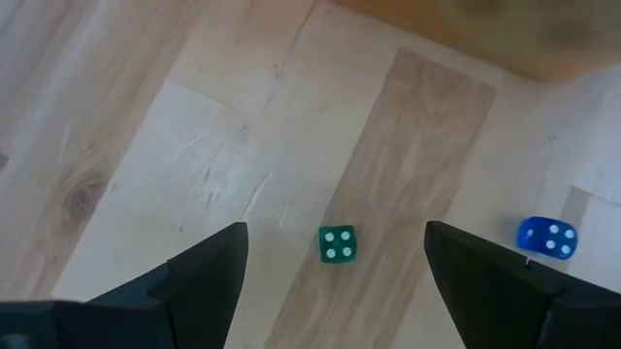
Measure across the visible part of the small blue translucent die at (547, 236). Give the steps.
True span ≈ 1.3 cm
Edges: (543, 253), (552, 219)
Span in pixels = √((552 − 543)² + (253 − 219)²) = 35 px
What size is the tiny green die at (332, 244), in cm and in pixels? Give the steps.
True span ≈ 1.4 cm
Edges: (319, 246), (356, 243)
Span in pixels = √((356 − 319)² + (246 − 243)²) = 37 px
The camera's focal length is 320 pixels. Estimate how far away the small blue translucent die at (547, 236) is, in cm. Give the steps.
Depth = focal length × true span ÷ span in pixels = 320 × 1.3 ÷ 35 = 11.9 cm
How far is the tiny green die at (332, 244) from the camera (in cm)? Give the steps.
Depth = focal length × true span ÷ span in pixels = 320 × 1.4 ÷ 37 = 12.1 cm
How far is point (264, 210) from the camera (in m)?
0.13
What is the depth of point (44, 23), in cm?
13.9
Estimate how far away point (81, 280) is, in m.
0.13
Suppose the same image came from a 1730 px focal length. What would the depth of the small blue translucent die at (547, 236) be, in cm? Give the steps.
Depth = focal length × true span ÷ span in pixels = 1730 × 1.3 ÷ 35 = 64.3 cm
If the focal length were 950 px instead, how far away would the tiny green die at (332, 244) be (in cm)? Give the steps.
Depth = focal length × true span ÷ span in pixels = 950 × 1.4 ÷ 37 = 35.9 cm
